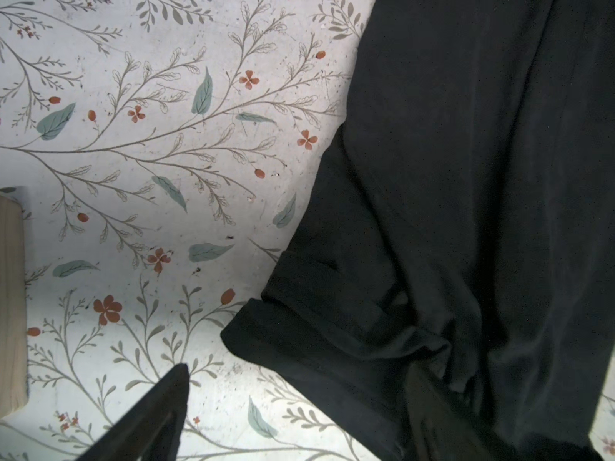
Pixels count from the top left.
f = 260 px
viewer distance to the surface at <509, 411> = 0.15 metres
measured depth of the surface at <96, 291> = 0.17 metres
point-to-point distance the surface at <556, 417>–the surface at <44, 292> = 0.34 metres
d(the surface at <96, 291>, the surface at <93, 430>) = 0.08 metres
